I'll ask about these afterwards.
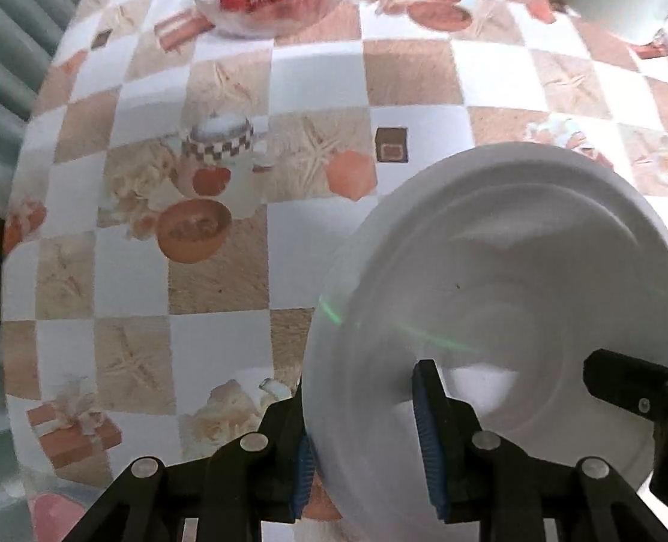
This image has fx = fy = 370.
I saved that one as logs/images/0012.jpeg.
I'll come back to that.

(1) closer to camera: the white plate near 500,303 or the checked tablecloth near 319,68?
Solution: I'd say the white plate.
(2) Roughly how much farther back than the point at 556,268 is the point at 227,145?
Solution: The gap is 0.103m.
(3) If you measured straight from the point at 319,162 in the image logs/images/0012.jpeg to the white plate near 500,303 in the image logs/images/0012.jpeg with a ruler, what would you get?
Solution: It comes to 0.135m.
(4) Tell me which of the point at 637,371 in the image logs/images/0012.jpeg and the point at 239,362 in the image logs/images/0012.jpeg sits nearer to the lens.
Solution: The point at 637,371 in the image logs/images/0012.jpeg is closer to the camera.
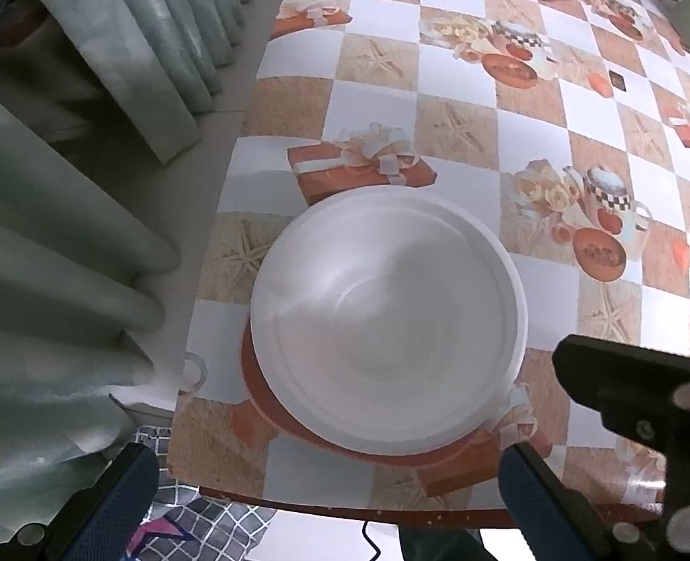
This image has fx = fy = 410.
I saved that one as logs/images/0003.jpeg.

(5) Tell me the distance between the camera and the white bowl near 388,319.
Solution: I'd estimate 0.200m.
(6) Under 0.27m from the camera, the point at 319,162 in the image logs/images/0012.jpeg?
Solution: Yes.
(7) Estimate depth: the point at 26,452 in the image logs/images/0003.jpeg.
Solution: Roughly 0.370m.
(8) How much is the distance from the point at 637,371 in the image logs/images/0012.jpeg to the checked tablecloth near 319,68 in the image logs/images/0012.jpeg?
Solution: Best guess: 0.244m.
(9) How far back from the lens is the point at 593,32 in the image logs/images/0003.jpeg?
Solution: 0.275m.
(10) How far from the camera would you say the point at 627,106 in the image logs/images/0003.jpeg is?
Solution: 0.253m from the camera.
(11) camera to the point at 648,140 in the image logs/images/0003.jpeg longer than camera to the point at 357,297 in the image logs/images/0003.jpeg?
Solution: Yes.
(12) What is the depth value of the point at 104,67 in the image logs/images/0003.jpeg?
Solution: It's roughly 0.522m from the lens.
